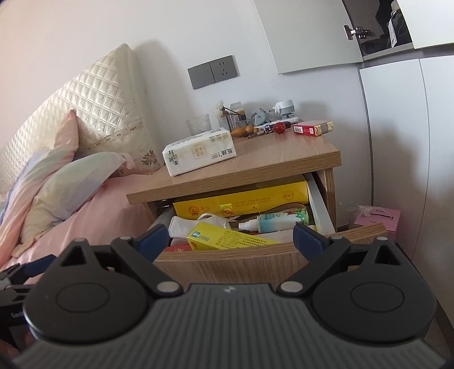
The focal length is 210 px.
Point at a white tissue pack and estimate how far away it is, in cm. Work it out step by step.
Position in the image: (208, 148)
Edge pixels: (165, 161), (232, 140)
Size in the image = √((232 − 165)² + (161 − 140)²) = 70 px
Actual size ≈ 13.5 cm
Distance from the camera = focal length × actual size / size in the image = 210 × 13.5 / 70 = 40.5 cm
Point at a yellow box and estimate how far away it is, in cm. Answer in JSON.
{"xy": [259, 200], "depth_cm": 40.9}
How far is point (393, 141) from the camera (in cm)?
55.2
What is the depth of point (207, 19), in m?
0.635
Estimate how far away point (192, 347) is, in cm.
3.5
